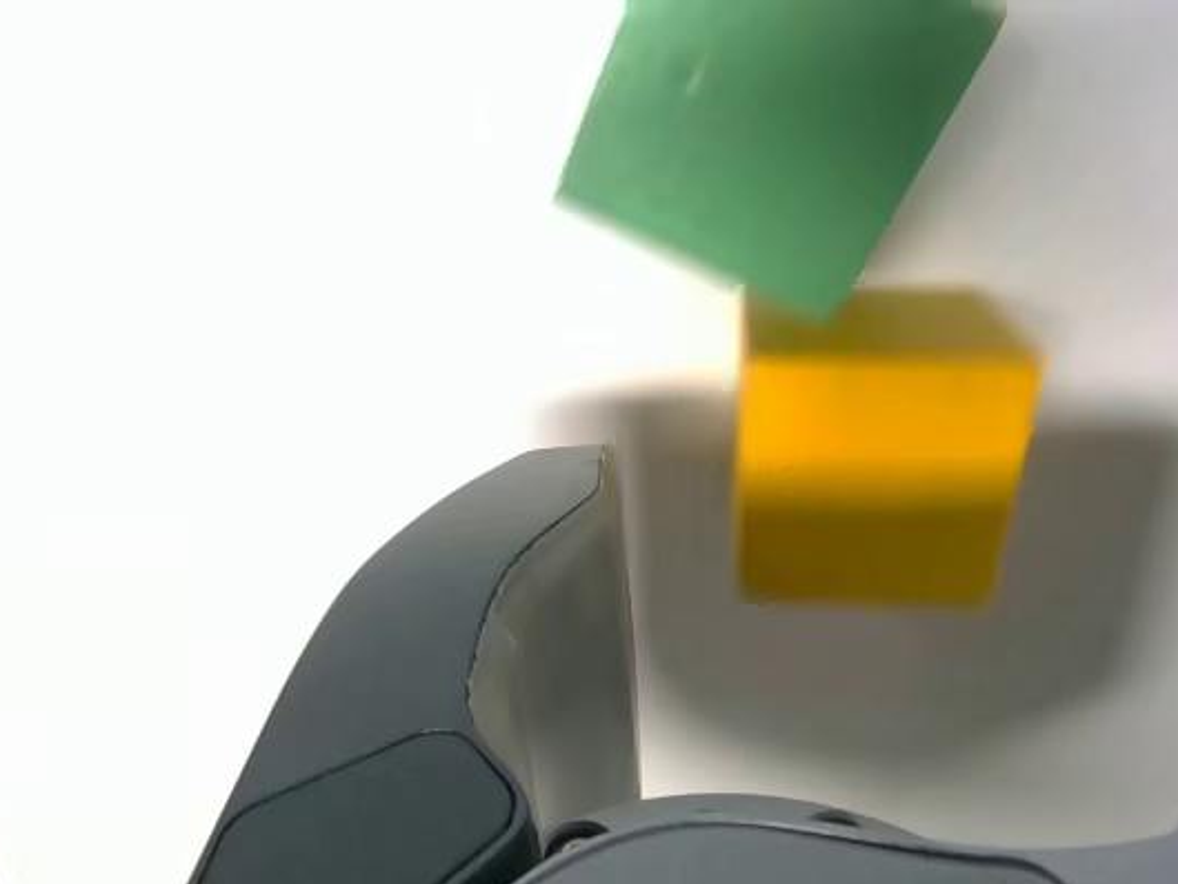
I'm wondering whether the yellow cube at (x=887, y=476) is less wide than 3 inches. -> yes
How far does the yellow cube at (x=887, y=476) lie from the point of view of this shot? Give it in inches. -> 4.9 inches
